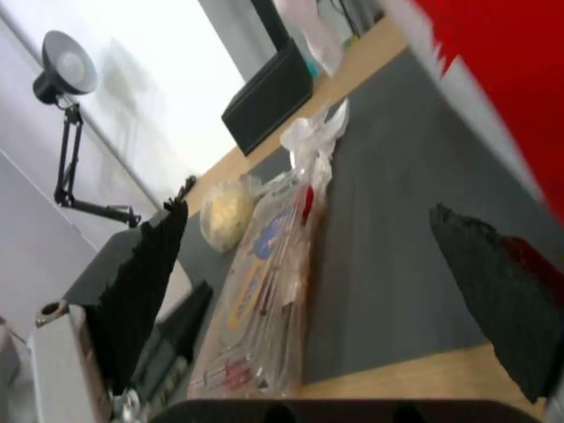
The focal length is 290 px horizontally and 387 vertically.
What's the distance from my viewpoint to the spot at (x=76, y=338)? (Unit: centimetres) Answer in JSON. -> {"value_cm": 6.6}
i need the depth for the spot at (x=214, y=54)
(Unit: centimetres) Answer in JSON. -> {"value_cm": 77.8}
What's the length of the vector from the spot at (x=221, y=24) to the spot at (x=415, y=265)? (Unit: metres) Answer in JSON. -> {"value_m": 0.746}
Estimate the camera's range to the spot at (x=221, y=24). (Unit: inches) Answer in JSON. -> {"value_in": 30.7}
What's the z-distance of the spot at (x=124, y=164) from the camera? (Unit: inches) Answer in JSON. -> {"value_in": 40.7}
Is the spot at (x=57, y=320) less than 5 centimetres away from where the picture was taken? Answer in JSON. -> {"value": false}
